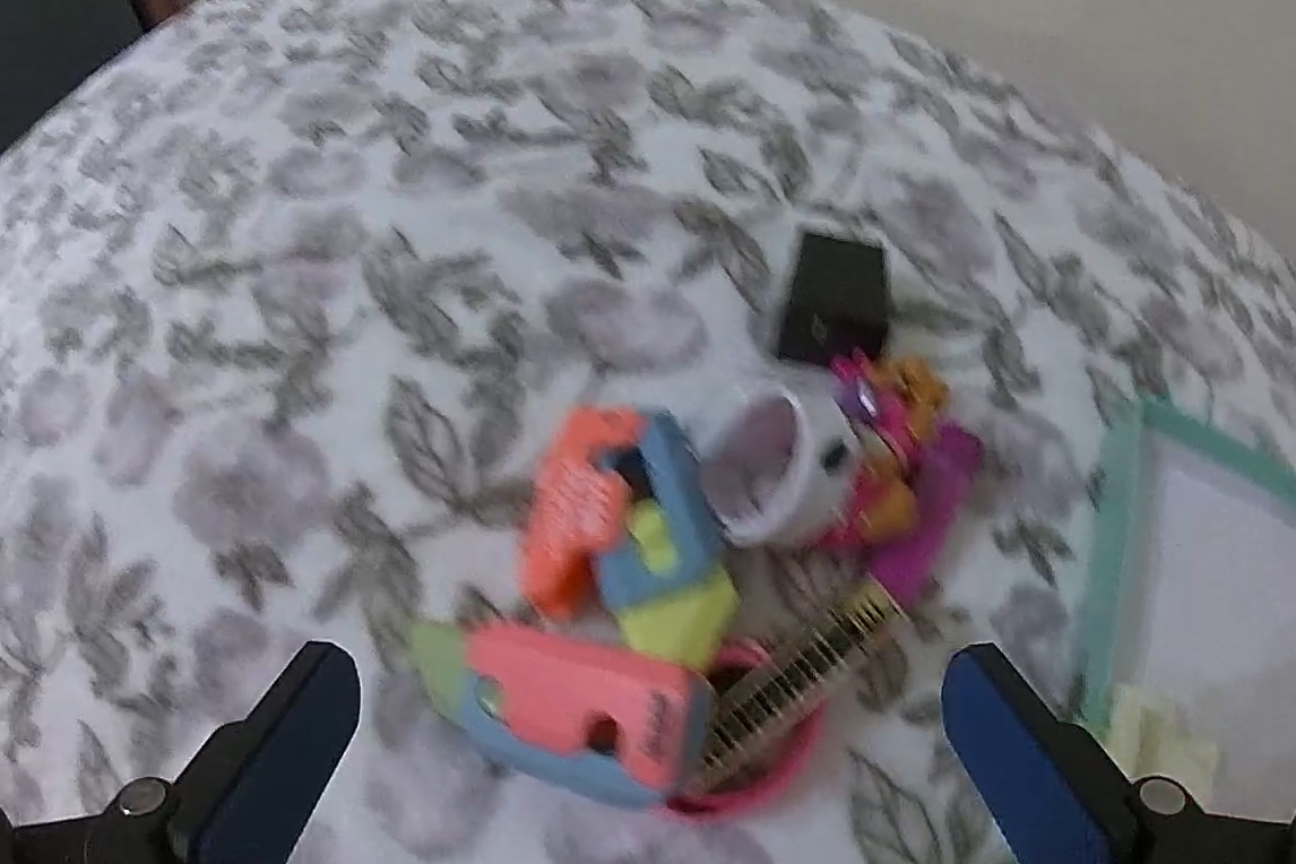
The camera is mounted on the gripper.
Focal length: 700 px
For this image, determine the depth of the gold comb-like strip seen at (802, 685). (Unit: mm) Somewhere near 180 mm.
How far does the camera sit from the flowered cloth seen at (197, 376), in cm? 27.0 cm or so.
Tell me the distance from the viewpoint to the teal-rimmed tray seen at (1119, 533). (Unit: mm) I'd say 206 mm.
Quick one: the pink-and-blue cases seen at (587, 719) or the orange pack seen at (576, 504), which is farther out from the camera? The orange pack, I'd say.
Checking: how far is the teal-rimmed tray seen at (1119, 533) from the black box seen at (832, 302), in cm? That's roughly 13.7 cm.
